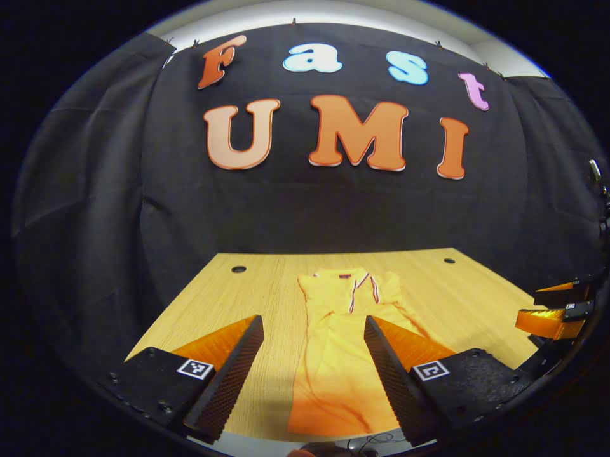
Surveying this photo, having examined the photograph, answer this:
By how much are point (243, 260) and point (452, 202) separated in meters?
1.010

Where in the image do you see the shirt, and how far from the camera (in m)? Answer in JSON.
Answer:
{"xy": [340, 355], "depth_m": 0.330}

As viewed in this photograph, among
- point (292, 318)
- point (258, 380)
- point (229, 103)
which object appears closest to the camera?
point (258, 380)

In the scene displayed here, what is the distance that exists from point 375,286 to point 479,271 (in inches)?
19.61

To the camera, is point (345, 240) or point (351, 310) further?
point (345, 240)

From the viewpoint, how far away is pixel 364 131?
2.193 ft

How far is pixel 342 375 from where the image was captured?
275mm

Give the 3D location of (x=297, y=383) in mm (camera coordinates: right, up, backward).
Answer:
(-17, -315, -262)

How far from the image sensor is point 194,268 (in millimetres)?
845

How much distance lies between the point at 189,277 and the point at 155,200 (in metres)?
0.445

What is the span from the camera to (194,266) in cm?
84.3

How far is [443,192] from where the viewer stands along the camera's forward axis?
756 millimetres

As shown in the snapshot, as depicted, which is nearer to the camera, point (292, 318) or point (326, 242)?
point (292, 318)

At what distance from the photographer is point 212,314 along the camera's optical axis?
0.466m

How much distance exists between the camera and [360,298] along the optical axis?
21.19 inches

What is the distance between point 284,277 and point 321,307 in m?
0.231

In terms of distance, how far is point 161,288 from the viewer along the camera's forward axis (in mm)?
763

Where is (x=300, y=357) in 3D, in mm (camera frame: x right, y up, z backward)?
(-11, -294, -331)
